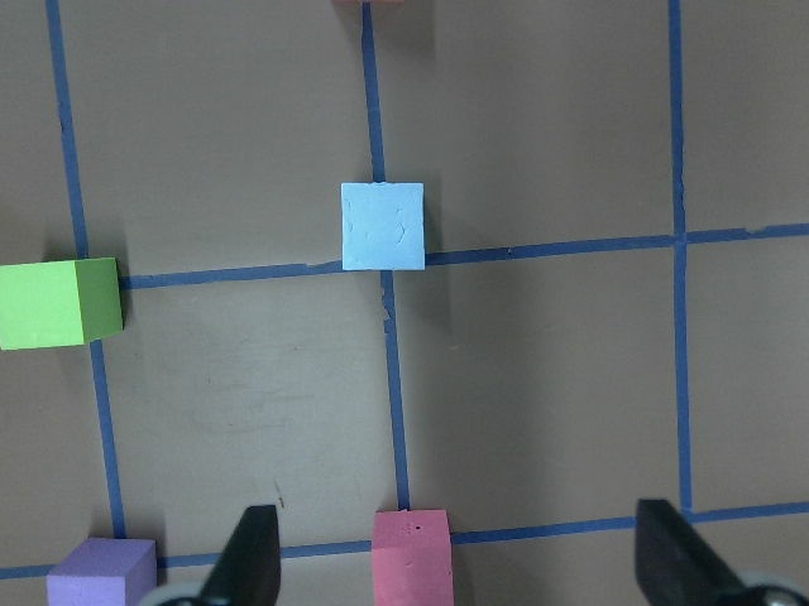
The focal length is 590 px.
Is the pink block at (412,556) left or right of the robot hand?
left

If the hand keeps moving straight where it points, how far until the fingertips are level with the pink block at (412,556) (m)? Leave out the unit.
0.26

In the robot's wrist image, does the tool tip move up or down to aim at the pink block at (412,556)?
down

